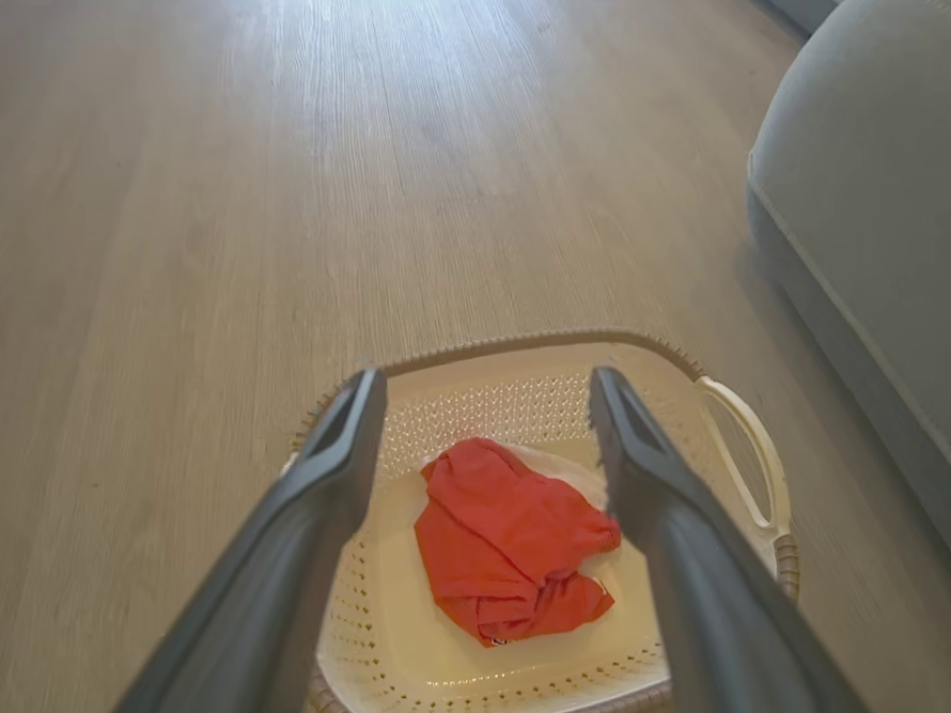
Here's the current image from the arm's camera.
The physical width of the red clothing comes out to 16.2 cm.
